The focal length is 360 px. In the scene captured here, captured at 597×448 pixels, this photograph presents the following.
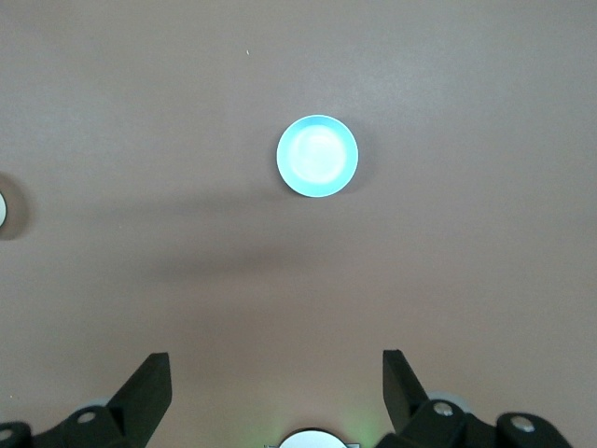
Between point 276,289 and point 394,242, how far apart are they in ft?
0.706

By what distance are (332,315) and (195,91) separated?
430mm

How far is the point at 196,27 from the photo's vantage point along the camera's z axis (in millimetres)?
534

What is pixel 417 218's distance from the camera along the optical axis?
23.01 inches

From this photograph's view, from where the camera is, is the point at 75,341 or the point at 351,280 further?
the point at 75,341

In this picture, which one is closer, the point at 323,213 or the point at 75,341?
the point at 323,213

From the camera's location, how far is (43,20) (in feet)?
1.781

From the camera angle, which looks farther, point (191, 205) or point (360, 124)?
point (191, 205)

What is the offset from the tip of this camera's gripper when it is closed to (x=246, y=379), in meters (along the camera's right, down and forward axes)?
(-0.090, 0.227, 0.506)

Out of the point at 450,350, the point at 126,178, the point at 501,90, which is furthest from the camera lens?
the point at 450,350

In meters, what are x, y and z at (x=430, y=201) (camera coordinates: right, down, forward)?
(0.207, -0.039, 0.577)

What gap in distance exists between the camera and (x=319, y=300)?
0.626 meters

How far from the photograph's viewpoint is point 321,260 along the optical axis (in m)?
0.610

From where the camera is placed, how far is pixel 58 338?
2.206ft

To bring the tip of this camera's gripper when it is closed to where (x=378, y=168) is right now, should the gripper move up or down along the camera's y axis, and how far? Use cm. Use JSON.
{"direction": "up", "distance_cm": 15.0}

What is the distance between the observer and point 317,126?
54.4 centimetres

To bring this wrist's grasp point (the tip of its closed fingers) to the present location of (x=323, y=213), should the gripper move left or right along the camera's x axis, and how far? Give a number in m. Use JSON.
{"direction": "right", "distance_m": 0.047}

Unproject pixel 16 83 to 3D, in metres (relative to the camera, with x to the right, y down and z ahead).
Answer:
(-0.450, -0.225, 0.567)

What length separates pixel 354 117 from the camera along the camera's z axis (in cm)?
55.2

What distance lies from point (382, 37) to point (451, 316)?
0.465m

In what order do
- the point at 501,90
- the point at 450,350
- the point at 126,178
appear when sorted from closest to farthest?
the point at 501,90 → the point at 126,178 → the point at 450,350

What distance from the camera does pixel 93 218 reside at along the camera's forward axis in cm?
61.4

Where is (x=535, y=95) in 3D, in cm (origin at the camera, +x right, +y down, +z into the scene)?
(34.9, -19.3, 53.1)

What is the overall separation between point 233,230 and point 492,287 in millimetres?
447

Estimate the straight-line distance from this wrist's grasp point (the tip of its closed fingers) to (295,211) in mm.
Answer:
437

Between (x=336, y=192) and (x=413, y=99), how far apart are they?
18.3 centimetres

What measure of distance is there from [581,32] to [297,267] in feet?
1.777
